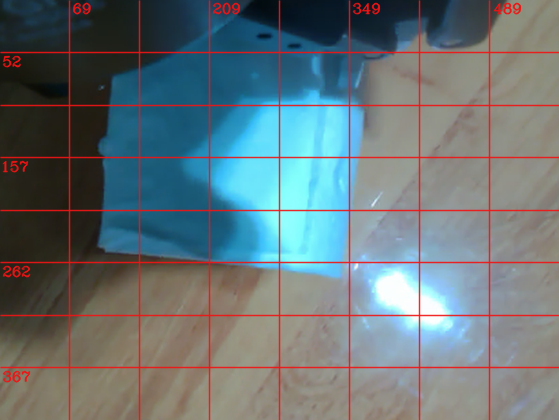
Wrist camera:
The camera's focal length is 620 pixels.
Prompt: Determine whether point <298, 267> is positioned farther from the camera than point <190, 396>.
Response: No

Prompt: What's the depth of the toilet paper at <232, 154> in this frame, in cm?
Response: 19.3 cm

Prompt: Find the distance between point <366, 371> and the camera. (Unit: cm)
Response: 27.4 cm

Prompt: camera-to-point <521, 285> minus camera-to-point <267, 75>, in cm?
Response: 7.6 cm

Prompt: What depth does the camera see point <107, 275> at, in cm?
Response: 28.9 cm

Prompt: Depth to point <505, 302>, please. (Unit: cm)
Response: 27.1 cm

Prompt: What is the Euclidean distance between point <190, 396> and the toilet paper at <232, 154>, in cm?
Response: 13.6 cm

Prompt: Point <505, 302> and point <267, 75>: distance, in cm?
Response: 15.4 cm

